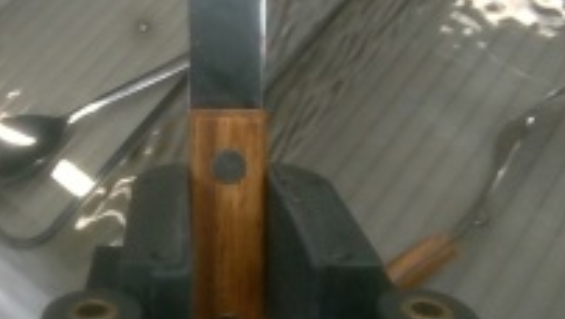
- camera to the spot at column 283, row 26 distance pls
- 9.2 inches
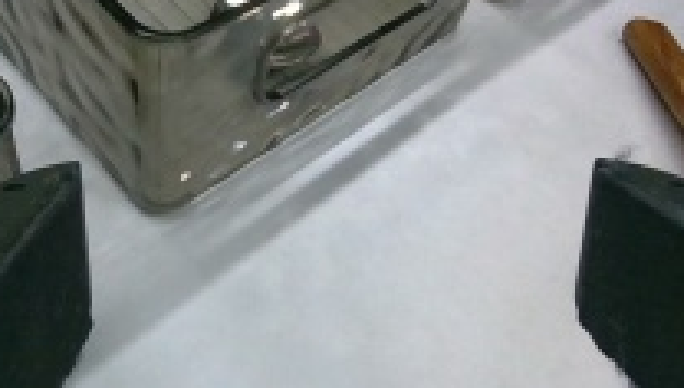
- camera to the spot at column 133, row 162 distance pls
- 7.7 inches
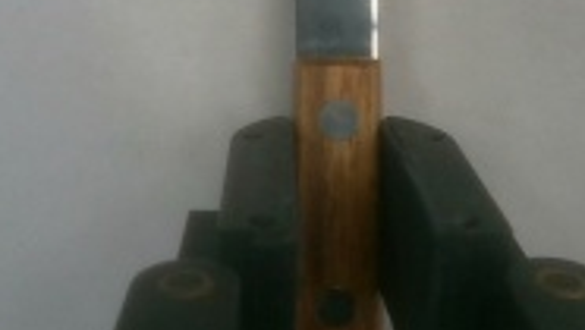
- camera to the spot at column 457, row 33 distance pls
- 4.7 inches
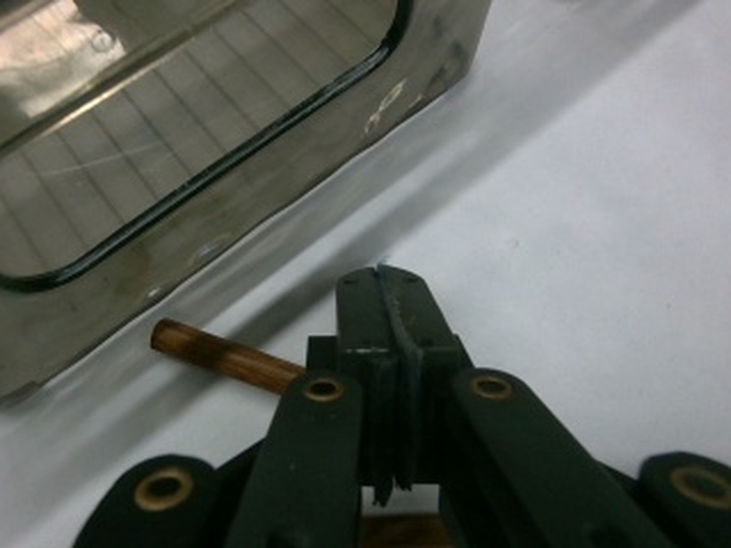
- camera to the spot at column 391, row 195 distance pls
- 4.9 inches
